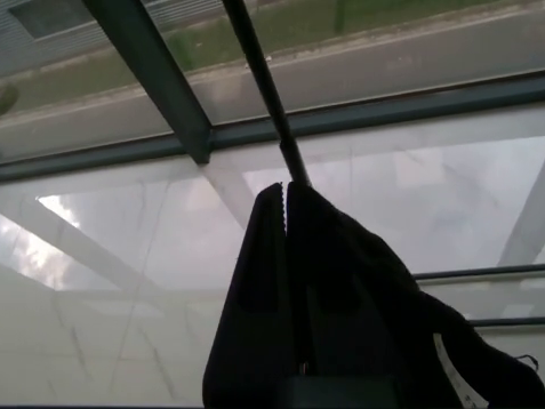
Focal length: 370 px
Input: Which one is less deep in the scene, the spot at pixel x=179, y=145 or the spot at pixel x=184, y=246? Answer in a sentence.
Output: It's the spot at pixel x=184, y=246.
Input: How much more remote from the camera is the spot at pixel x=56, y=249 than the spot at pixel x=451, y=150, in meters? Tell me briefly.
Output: Close to 0.25 meters.
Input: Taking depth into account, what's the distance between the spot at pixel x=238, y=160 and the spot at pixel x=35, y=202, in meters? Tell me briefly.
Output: Best guess: 1.09 meters.
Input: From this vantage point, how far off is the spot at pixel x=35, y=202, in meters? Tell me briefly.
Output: Around 1.84 meters.
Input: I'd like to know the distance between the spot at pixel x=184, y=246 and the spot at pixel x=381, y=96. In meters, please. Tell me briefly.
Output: Approximately 0.97 meters.
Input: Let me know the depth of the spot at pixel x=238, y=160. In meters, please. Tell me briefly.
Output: Roughly 1.61 meters.
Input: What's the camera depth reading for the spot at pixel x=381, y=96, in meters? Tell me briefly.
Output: Maybe 1.50 meters.
